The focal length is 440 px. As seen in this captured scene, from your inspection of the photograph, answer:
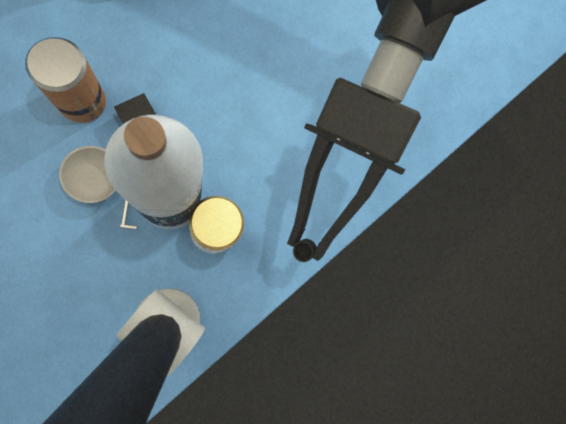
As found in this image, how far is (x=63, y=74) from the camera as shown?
50.5 centimetres

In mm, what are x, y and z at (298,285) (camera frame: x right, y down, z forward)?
(23, 110, 650)

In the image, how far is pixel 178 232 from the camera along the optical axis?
0.627m

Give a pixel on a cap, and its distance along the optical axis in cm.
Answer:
(304, 250), 50.1 cm

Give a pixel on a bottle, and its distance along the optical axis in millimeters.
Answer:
[156, 169], 357 millimeters

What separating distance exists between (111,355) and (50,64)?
35.6cm

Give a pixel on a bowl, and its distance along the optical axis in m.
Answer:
(86,175), 0.608 m

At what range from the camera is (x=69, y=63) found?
1.666ft

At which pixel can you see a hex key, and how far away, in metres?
[124,218], 0.610 metres

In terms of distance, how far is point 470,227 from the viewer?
5.752 ft

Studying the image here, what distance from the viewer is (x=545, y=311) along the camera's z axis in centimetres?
177.1

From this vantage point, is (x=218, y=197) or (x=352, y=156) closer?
(x=218, y=197)

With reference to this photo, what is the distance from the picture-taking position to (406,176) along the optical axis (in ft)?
2.317

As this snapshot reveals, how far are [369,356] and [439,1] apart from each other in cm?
143.4

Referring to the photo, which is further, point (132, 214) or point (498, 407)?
point (498, 407)

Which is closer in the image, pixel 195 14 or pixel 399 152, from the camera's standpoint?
pixel 399 152

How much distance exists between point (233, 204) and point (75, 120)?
0.268 metres

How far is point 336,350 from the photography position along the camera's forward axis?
62.49 inches

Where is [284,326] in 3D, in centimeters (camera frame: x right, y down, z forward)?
(0.6, 41.2, 156.2)

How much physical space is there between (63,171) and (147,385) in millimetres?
399

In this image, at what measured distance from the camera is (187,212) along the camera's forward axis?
0.509 m
